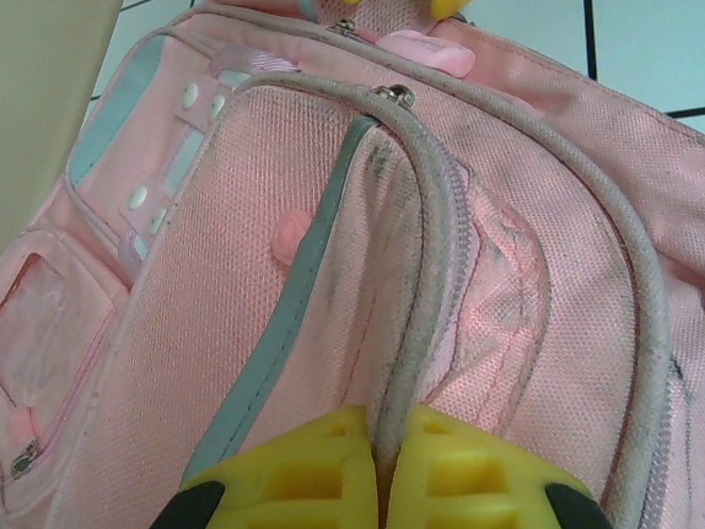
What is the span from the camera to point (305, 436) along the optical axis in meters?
0.079

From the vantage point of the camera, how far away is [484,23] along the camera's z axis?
269 millimetres

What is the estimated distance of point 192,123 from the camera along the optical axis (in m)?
0.252

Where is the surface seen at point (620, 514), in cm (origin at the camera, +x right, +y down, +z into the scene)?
(5.1, 4.7, 9.0)

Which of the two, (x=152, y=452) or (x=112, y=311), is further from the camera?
(x=112, y=311)

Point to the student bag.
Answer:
[491, 268]

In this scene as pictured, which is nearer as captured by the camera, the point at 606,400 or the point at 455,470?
the point at 455,470

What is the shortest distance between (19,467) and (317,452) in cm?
23.6

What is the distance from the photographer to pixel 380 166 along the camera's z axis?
114 mm

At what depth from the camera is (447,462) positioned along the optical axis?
0.072 m

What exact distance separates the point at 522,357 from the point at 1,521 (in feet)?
0.846

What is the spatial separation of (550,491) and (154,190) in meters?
0.242

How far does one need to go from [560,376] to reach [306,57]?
0.166m

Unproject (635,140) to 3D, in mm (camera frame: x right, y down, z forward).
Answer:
(87, -38, 146)

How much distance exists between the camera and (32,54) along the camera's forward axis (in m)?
0.424

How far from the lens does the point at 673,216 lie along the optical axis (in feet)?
0.444

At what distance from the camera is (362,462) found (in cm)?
7.0

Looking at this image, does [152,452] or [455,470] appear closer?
[455,470]
